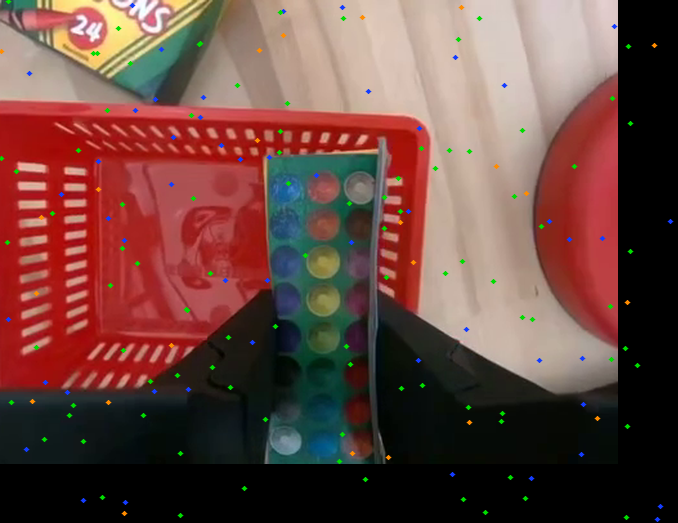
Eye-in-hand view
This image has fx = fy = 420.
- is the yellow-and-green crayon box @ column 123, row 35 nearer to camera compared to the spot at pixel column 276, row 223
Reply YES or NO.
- NO
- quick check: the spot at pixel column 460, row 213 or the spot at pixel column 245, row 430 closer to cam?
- the spot at pixel column 245, row 430
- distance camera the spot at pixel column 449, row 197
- roughly 204 millimeters
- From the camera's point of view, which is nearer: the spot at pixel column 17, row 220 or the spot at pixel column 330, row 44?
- the spot at pixel column 17, row 220
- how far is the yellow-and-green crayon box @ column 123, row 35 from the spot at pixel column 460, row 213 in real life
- roughly 168 millimeters
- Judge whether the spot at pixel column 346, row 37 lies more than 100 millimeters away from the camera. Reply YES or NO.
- YES
